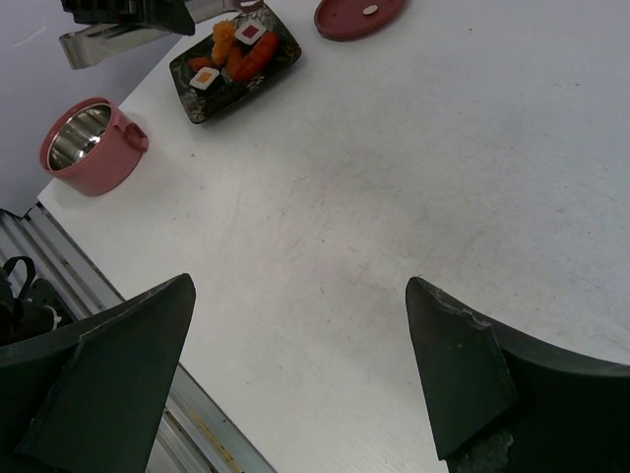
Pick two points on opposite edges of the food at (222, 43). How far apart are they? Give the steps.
Physical size ≈ 7.0 cm
Edge pixels: (222, 64), (224, 21)
Size in the image = √((224 - 222)² + (64 - 21)²) = 43 px
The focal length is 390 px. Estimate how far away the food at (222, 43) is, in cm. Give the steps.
Depth = focal length · physical size / size in the image = 390 · 7.0 / 43 = 63.5 cm
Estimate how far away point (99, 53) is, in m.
0.334
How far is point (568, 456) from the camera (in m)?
0.061
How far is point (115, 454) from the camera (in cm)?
9.3
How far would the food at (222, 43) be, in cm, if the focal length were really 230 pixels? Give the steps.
Depth = focal length · physical size / size in the image = 230 · 7.0 / 43 = 37.4 cm
